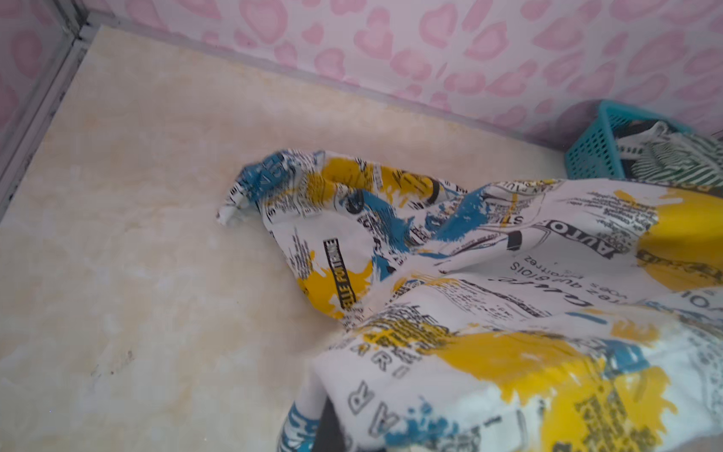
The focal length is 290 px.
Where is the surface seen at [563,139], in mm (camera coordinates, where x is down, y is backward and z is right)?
(-178, -658, 443)

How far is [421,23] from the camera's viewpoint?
44.4cm

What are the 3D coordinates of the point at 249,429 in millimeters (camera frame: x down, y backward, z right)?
(215, -313, -128)

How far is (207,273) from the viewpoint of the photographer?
1.153 feet

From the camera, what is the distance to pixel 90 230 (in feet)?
1.078

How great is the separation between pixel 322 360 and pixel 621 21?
2.045ft

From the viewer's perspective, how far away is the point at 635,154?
53.9cm

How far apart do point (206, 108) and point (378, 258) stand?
1.092ft

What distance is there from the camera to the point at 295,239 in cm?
37.5

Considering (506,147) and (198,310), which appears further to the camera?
(506,147)

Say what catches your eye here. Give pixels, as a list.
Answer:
- teal mesh basket (593, 149)

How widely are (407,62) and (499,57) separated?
152 millimetres

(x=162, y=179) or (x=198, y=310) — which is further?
(x=162, y=179)

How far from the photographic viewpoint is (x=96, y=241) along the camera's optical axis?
327 millimetres

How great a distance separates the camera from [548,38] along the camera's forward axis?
470mm

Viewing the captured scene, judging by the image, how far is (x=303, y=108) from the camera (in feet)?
1.566

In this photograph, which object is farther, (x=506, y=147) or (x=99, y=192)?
(x=506, y=147)

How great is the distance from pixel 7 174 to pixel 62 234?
0.331 ft
